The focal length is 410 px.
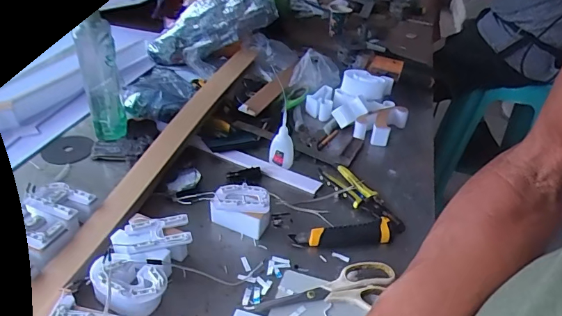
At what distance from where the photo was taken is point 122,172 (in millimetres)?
704

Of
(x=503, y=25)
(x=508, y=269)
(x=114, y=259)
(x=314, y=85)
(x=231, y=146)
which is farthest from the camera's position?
(x=503, y=25)

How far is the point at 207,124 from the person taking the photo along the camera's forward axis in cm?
80.2

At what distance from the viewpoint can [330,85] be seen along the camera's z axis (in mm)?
1000

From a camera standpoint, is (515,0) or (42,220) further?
(515,0)

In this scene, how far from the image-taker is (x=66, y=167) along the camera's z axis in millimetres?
705

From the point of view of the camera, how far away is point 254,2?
0.96 meters

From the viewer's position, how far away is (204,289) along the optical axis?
1.735ft

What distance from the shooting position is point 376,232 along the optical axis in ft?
2.04

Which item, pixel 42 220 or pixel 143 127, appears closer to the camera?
pixel 42 220

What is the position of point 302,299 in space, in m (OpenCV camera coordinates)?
(0.027, 0.180, 0.518)

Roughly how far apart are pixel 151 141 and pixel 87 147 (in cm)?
12.4

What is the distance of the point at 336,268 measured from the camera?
0.57 meters

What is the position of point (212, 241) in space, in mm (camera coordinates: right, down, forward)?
(-101, 124, 603)

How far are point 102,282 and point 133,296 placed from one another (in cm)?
4.3

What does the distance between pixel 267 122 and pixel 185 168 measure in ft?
0.78

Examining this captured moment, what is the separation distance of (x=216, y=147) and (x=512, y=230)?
1.774 ft

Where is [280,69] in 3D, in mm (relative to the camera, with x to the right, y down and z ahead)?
(-1, -228, 1049)

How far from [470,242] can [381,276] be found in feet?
0.79

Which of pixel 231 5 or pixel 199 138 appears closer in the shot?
pixel 199 138

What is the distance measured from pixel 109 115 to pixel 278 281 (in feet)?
1.42

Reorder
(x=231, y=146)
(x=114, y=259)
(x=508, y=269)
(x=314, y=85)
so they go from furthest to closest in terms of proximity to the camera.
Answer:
1. (x=314, y=85)
2. (x=231, y=146)
3. (x=114, y=259)
4. (x=508, y=269)

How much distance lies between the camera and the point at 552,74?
1.28 meters
